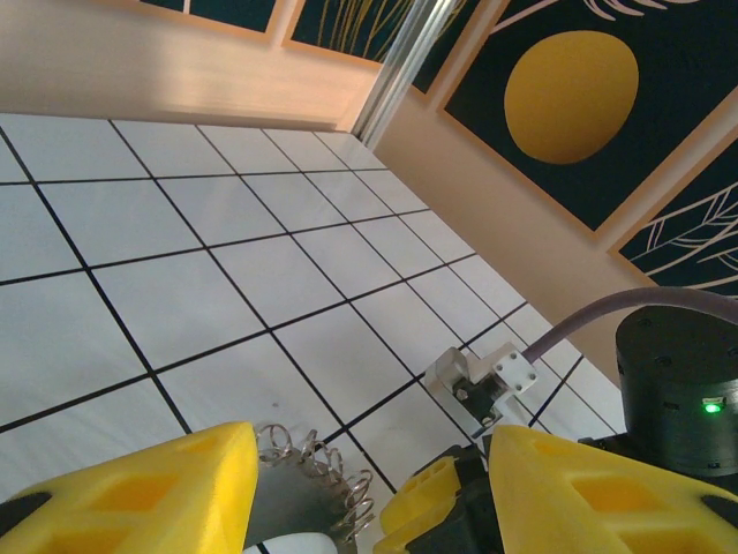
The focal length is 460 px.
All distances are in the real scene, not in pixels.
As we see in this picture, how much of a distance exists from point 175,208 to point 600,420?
1.664 feet

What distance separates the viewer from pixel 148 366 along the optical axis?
30.1cm

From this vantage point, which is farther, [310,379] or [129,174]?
[129,174]

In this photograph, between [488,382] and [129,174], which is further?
[129,174]

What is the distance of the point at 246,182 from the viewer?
0.51 meters

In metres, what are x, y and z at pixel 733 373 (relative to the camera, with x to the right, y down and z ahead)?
(0.149, 0.038, 0.183)

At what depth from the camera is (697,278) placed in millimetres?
587

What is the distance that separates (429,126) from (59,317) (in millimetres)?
636

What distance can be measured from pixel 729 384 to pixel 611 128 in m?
0.53

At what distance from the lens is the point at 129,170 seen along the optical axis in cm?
43.3

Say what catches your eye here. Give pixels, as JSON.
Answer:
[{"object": "keyring", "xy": [308, 472]}]

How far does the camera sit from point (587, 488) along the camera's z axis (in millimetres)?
70

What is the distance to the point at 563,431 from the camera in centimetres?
46.9

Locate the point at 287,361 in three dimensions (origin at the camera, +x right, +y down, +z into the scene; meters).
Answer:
(-0.062, 0.065, 0.360)

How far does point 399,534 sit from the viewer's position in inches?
9.90

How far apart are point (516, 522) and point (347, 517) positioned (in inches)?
9.57

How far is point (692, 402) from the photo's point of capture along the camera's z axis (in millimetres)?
188

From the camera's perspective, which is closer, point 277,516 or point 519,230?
point 277,516
